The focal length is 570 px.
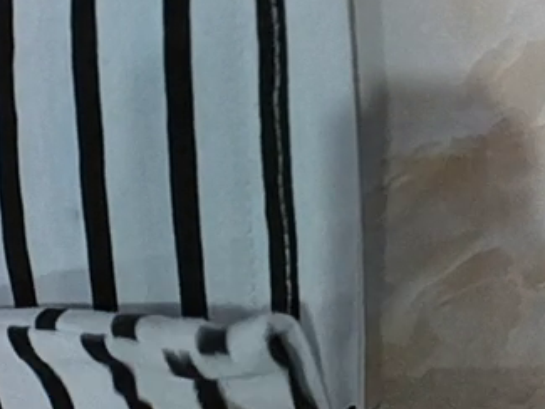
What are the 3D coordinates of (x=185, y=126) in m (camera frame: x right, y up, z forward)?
(-0.016, 0.014, 0.104)

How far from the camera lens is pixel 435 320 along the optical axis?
0.110 m

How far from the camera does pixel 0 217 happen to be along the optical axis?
4.31 inches

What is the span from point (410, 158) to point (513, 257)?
0.030 m

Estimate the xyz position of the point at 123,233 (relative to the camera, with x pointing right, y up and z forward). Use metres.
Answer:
(-0.029, -0.006, 0.108)

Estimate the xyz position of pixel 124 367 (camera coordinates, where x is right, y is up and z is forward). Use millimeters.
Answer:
(-30, -33, 111)

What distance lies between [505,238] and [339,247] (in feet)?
0.110

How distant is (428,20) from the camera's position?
0.101 metres

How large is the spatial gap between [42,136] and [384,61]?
0.222 feet

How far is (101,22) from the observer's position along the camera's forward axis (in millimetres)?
102

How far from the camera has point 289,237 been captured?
10.6 centimetres

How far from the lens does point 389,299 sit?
0.110m

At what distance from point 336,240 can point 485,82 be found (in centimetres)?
4.1

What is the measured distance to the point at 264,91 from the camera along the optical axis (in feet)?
0.335

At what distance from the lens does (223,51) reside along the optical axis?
0.333 ft

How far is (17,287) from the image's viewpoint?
0.367 feet

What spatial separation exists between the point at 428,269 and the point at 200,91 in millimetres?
55

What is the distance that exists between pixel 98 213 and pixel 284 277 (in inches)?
1.49
